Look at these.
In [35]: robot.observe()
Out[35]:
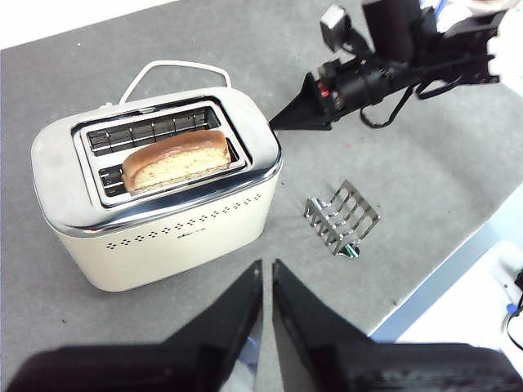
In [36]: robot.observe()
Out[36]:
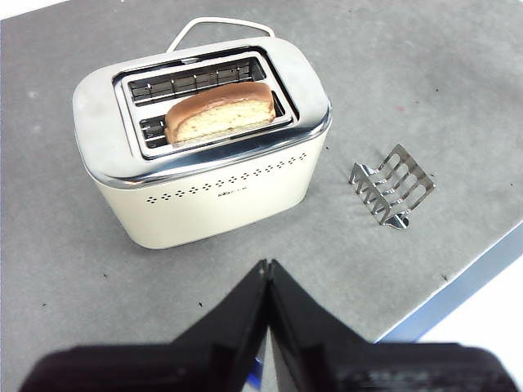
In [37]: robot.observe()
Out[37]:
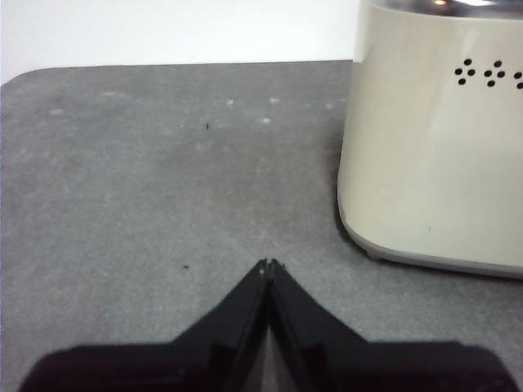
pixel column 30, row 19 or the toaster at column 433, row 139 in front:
the toaster at column 433, row 139
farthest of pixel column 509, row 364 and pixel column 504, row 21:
pixel column 509, row 364
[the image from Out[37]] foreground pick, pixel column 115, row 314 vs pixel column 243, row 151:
pixel column 115, row 314
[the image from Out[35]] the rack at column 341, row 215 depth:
59.6 centimeters
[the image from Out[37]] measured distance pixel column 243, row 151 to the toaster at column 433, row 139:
24.4 centimeters
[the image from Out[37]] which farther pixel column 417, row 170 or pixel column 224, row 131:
pixel column 224, row 131
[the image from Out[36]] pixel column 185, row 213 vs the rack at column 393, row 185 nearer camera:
pixel column 185, row 213
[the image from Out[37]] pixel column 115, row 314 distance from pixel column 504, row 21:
26.5 centimeters
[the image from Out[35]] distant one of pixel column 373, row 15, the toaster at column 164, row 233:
pixel column 373, row 15
